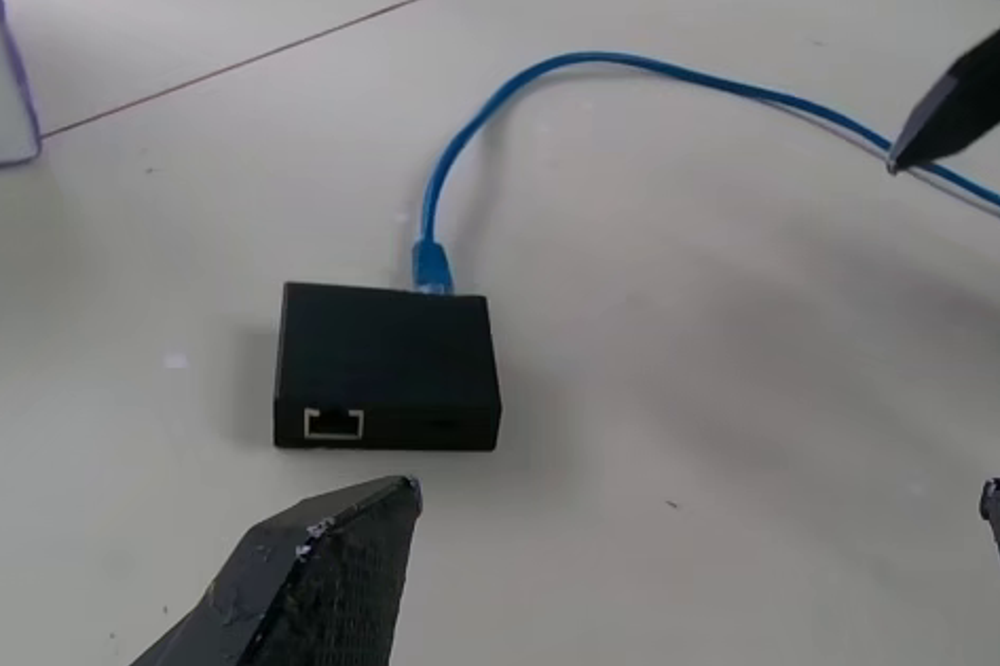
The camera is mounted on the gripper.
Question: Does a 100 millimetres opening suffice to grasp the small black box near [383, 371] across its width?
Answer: Yes.

